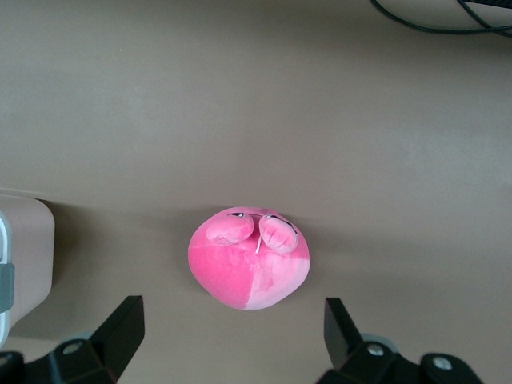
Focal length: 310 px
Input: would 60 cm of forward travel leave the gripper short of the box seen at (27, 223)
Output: No.
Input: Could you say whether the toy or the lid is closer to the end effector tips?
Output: The toy.
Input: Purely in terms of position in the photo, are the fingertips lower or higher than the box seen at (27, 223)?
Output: Lower.
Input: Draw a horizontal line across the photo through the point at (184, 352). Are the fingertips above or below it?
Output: Above.
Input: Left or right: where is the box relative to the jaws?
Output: Left.
